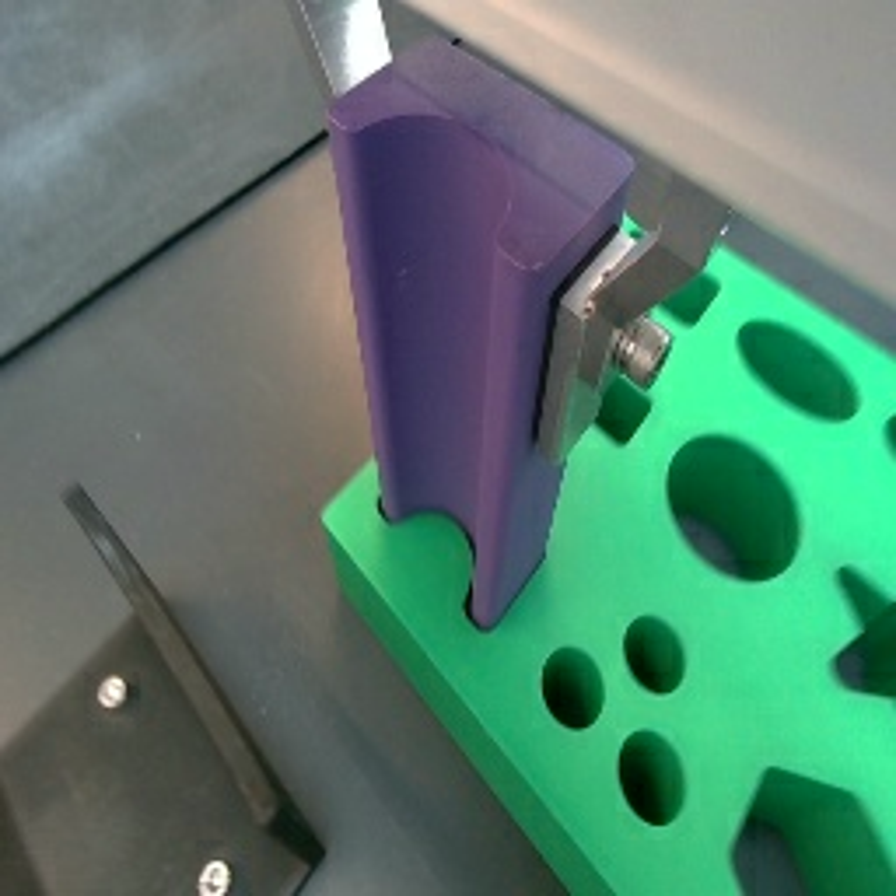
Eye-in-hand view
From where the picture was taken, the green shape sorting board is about 19.0 cm away.
